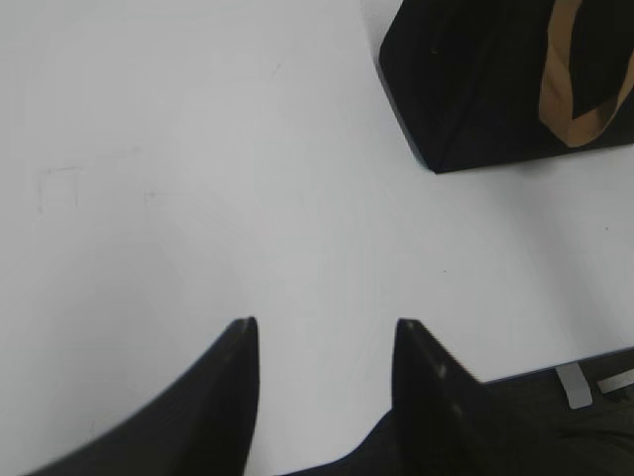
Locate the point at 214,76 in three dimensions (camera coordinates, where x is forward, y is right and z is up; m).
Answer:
(0.440, -0.095, 0.133)

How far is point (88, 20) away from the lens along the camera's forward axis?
1.501 ft

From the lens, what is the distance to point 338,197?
38.7 cm

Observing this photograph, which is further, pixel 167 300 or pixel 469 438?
pixel 167 300

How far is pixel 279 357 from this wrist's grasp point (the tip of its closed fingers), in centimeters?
20.9

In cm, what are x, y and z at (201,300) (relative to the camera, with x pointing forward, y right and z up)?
(33.0, -8.0, -5.2)

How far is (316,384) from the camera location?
1.034 feet

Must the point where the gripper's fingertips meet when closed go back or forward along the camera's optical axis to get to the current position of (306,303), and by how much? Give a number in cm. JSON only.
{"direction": "forward", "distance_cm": 22.0}

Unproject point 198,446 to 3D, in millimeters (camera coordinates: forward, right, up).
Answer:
(68, -17, -31)

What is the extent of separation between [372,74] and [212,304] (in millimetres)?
270

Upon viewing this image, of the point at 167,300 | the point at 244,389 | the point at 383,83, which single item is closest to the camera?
the point at 244,389

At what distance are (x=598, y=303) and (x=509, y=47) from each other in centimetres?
20.7

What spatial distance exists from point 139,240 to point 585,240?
0.354 meters

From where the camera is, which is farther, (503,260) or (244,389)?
(503,260)

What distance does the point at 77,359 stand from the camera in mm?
302

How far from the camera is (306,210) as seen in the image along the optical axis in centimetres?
37.8

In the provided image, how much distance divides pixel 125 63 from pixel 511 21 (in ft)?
1.050

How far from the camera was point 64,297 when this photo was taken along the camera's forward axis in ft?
1.055

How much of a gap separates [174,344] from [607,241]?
35.3 centimetres

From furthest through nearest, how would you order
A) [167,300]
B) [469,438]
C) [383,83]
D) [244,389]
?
1. [383,83]
2. [167,300]
3. [244,389]
4. [469,438]

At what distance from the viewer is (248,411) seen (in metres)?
0.104

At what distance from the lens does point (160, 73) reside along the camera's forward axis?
1.426 ft

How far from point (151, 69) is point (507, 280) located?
1.146 ft

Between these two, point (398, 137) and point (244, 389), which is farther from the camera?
point (398, 137)

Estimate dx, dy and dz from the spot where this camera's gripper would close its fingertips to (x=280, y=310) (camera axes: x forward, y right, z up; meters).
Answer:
(0.215, -0.029, -0.027)

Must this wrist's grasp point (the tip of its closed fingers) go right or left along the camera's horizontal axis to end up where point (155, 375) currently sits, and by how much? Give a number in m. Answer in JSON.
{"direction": "left", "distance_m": 0.106}

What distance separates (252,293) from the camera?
0.338m
